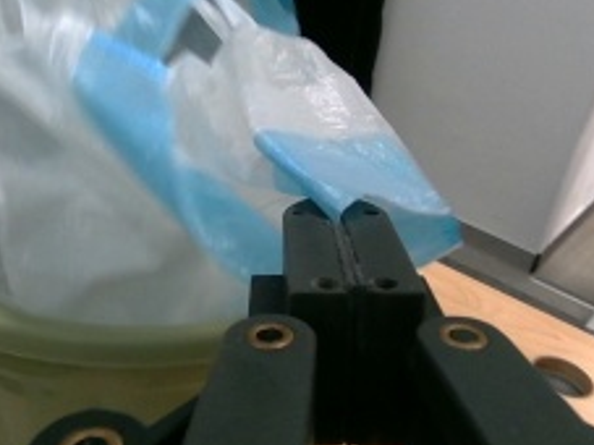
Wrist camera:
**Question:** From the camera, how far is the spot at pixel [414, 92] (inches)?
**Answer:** 77.2

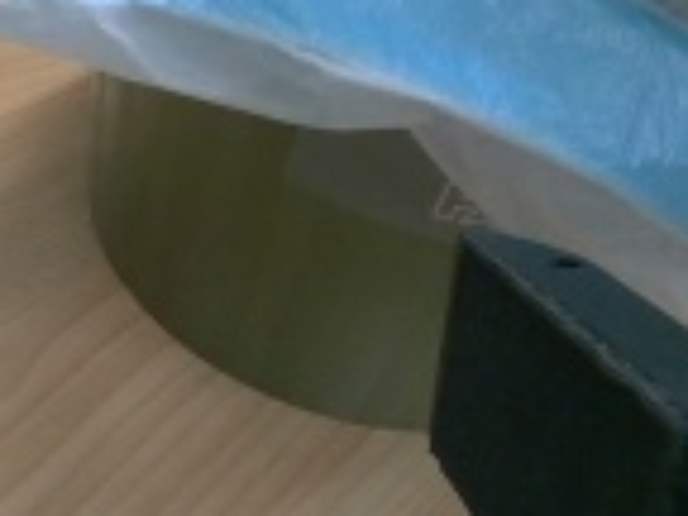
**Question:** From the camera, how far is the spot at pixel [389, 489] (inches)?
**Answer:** 10.3

